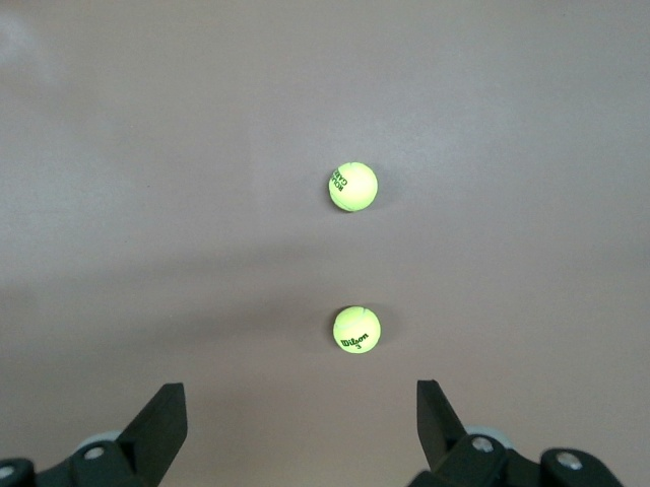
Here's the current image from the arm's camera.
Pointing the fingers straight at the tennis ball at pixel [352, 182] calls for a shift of 48 millimetres to the right and 101 millimetres up.
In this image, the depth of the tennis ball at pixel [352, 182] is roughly 527 millimetres.
